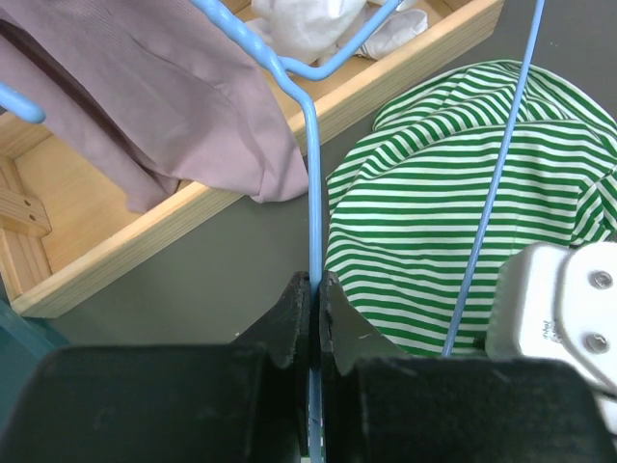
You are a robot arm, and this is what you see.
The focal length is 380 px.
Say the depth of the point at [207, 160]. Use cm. 36.0
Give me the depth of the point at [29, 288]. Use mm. 375
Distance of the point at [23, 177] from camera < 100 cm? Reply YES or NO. YES
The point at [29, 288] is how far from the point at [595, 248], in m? 0.458
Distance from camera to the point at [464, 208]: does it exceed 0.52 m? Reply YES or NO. NO
